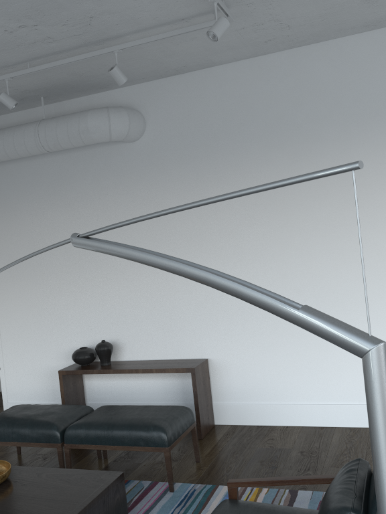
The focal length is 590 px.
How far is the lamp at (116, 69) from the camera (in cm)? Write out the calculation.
Endpoints: (114, 51), (126, 82)
Physical span ≈ 24.0 cm
Span in pixels = sqrt((126 - 114)^2 + (82 - 51)^2) = 33 px
Depth = focal length * physical span / span in pixels = 590 * 24.0 / 33 = 429.1 cm
